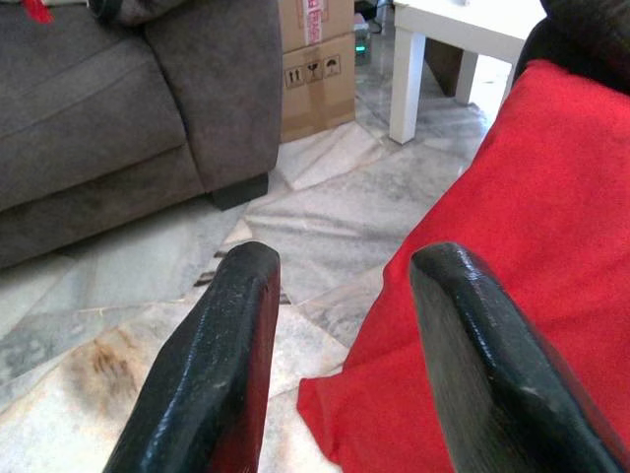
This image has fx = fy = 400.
Comparing the spot at [612, 431] with the spot at [331, 92], the object at greater depth is the spot at [331, 92].
Along the camera's viewing axis, the spot at [59, 454] is 59.2 centimeters out.
The front-to-back separation from the spot at [6, 356] back to the spot at [336, 84] is 30.0 centimeters.
From the look of it, the spot at [79, 355] is 70.0 centimeters from the camera.
The depth of the spot at [170, 51] is 63.2 centimeters.
From the spot at [336, 84] to the spot at [612, 431] it is 104.6 centimeters.
